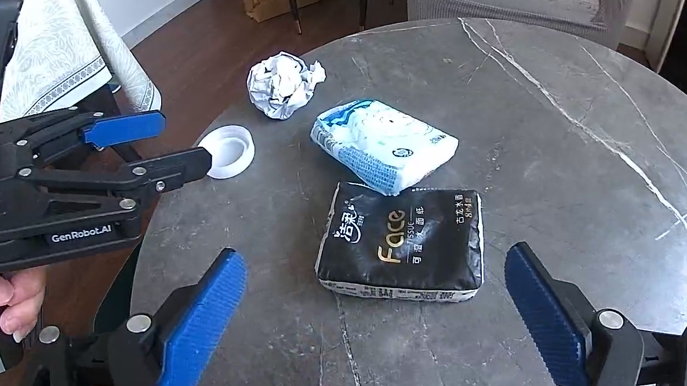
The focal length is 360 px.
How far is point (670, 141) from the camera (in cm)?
21.3
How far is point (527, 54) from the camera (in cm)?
29.8
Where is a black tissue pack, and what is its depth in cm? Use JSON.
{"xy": [414, 245], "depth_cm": 15.4}
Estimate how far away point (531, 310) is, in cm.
8.4
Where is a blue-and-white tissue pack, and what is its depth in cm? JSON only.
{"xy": [382, 143], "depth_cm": 19.0}
